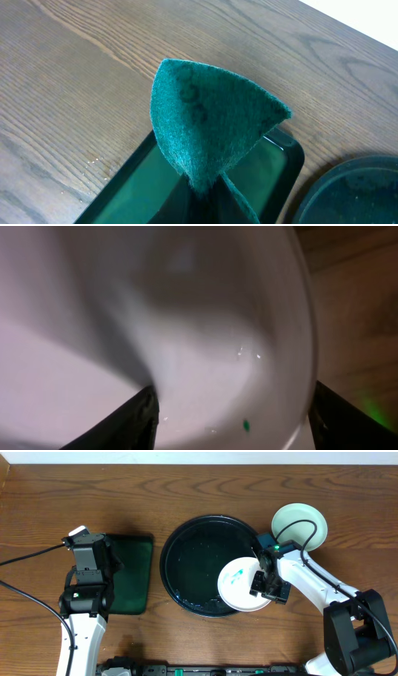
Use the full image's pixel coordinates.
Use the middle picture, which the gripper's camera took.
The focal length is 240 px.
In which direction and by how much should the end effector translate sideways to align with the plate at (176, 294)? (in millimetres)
Left by 20 mm.
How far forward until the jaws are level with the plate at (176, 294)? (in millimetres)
19 mm.
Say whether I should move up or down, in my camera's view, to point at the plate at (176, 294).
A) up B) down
A) up
